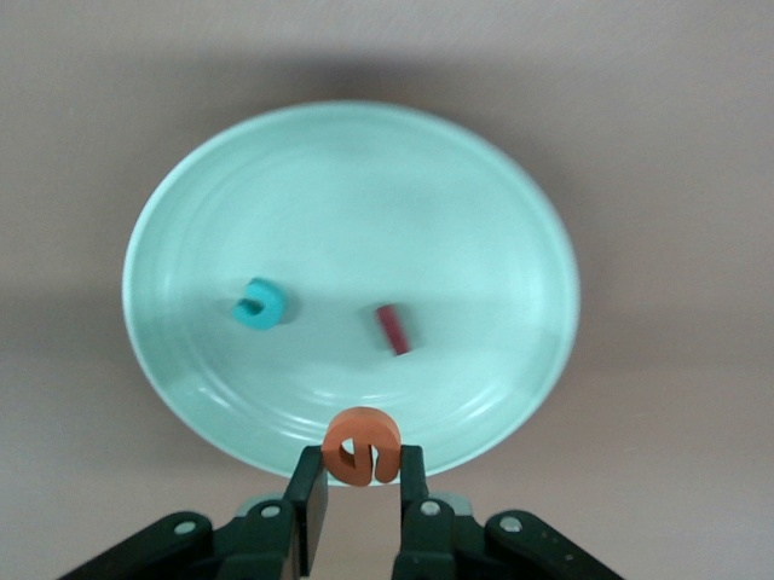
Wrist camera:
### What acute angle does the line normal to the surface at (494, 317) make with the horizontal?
78°

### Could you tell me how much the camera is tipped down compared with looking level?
62°

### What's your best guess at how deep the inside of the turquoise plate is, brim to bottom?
0.020 meters

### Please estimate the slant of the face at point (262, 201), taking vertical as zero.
80°

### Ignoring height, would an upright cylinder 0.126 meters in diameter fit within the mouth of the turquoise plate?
yes

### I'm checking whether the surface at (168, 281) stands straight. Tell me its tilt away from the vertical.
60°

